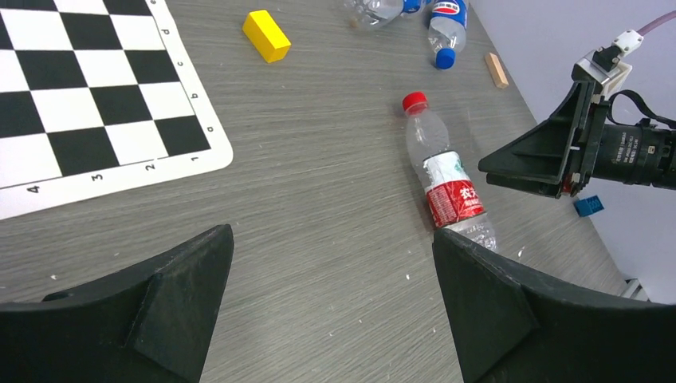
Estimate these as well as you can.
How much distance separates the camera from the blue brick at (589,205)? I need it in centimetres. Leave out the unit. 64.5
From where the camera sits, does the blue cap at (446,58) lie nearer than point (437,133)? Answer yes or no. No.
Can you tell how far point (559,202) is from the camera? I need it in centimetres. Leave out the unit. 63.4
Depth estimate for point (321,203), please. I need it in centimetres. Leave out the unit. 35.5
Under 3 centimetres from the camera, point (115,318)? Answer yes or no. No.
